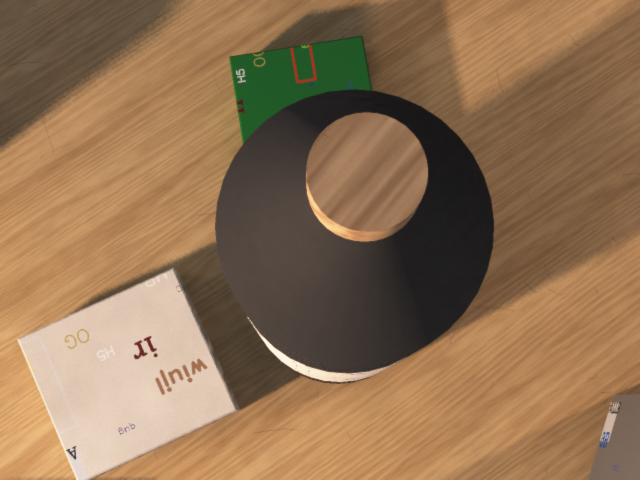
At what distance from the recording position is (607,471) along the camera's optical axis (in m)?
0.54

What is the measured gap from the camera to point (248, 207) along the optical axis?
1.088ft

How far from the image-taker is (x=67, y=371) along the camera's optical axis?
0.55 meters

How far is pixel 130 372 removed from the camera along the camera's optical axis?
54.9cm

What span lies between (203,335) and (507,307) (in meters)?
0.16

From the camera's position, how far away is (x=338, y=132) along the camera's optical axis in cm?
27.7

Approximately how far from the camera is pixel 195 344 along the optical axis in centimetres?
55.2

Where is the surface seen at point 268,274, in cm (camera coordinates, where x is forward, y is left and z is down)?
(32.8, 1.5, 1.0)

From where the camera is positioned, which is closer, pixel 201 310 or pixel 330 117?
pixel 330 117

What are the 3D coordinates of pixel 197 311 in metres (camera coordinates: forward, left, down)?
(0.581, 0.064, 0.037)

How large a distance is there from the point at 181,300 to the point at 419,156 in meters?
0.30

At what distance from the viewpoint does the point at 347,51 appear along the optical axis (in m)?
0.57

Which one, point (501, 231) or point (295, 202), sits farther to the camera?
point (501, 231)

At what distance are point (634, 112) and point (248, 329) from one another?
9.28 inches

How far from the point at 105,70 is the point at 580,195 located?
0.858 feet

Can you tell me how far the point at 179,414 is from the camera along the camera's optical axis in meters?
0.55

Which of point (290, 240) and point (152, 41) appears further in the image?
point (152, 41)
